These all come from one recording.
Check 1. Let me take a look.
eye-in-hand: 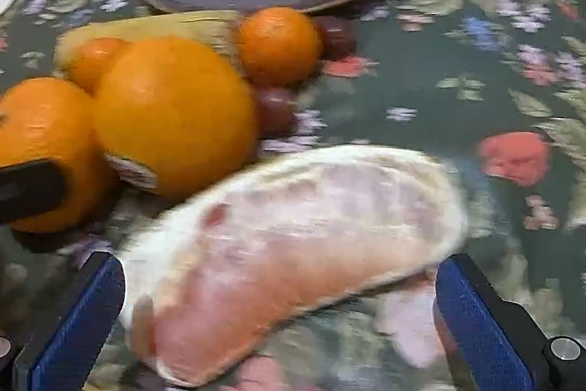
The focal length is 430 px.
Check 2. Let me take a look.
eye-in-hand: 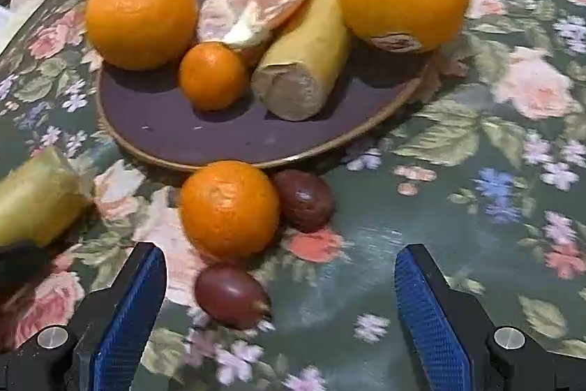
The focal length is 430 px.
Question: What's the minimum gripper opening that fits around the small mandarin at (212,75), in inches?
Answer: ~1.3 inches

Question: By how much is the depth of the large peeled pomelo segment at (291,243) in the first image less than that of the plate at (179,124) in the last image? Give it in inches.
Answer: 3.5 inches

